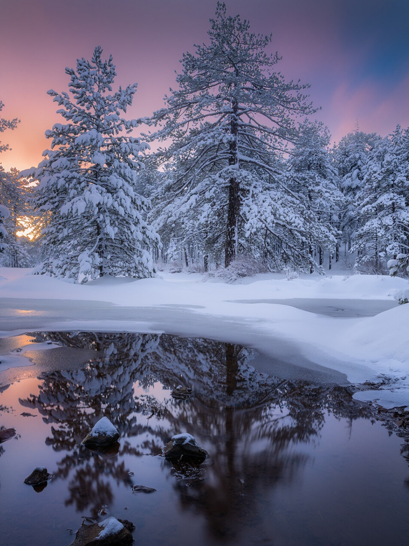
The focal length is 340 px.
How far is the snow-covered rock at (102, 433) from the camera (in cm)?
330.3
